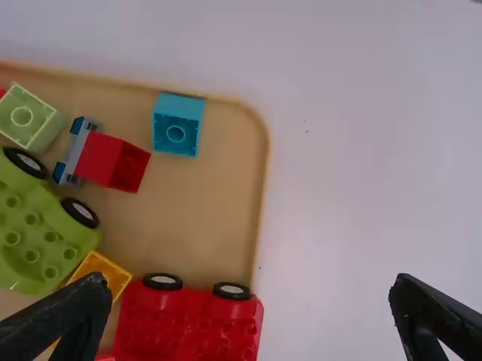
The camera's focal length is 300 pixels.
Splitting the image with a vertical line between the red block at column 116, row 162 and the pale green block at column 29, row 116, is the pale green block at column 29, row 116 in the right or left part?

Left

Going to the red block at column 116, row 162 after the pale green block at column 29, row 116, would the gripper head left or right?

Right

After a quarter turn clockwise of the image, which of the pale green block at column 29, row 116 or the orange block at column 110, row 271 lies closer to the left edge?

The orange block

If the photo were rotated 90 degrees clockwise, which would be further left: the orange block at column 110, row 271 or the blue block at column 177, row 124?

The orange block

